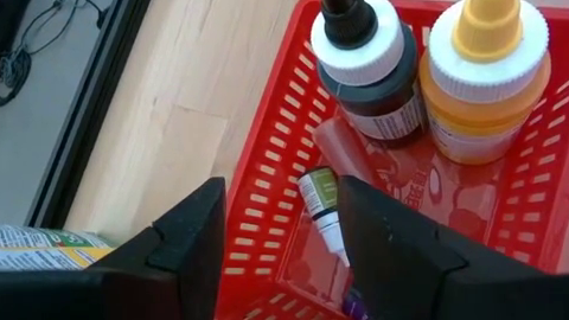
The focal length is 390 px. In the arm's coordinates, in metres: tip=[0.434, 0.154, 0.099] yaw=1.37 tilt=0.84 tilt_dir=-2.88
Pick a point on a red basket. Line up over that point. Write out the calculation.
Red basket: at (555, 159)
Spot straight below the gripper: (352, 225)
Offset right in the picture ≈ 0.077 m
Offset up in the picture ≈ 0.012 m
Picture right, in the arm's axes = (cos(yaw), sin(yaw)) = (cos(1.37), sin(1.37)) = (0.199, 0.980)
Picture up, in the arm's axes = (-sin(yaw), cos(yaw)) = (-0.980, 0.199)
Move = offset right × picture right + offset up × picture up = 0.077 × (0.199, 0.980) + 0.012 × (-0.980, 0.199) = (0.004, 0.078) m
New position = tip + move = (0.434, 0.154) + (0.004, 0.078) = (0.438, 0.232) m
Length of the move = √(0.004² + 0.078²) = 0.078 m
Lined up to begin with (within 0.02 m)? 0.078 ≥ 0.02, so no
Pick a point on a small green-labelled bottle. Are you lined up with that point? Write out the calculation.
Small green-labelled bottle: at (323, 206)
Spot straight below the gripper: (352, 225)
Offset right in the picture ≈ -0.009 m
Offset up in the picture ≈ 0.007 m
Picture right, in the arm's axes = (cos(yaw), sin(yaw)) = (cos(1.37), sin(1.37)) = (0.199, 0.980)
Picture up, in the arm's axes = (-sin(yaw), cos(yaw)) = (-0.980, 0.199)
Move = offset right × picture right + offset up × picture up = -0.009 × (0.199, 0.980) + 0.007 × (-0.980, 0.199) = (-0.009, -0.007) m
New position = tip + move = (0.434, 0.154) + (-0.009, -0.007) = (0.425, 0.147) m
Length of the move = √((-0.009)² + (-0.007)²) = 0.011 m
Lined up (within 0.02 m)? 0.011 < 0.02, so yes
